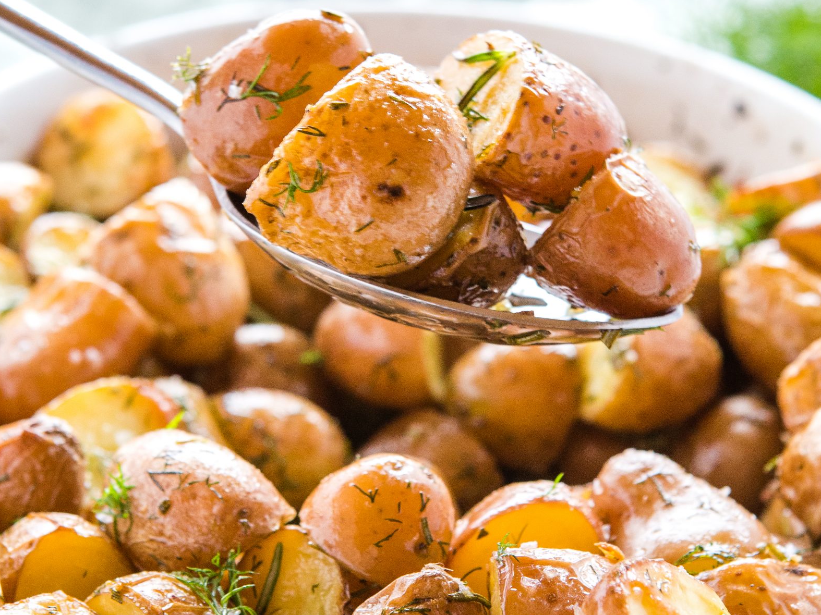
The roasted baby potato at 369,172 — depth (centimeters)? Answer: 29.7
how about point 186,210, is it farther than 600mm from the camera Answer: no
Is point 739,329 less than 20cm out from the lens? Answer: no
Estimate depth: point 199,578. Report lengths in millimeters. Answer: 311
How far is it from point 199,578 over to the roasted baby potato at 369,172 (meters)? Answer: 0.077
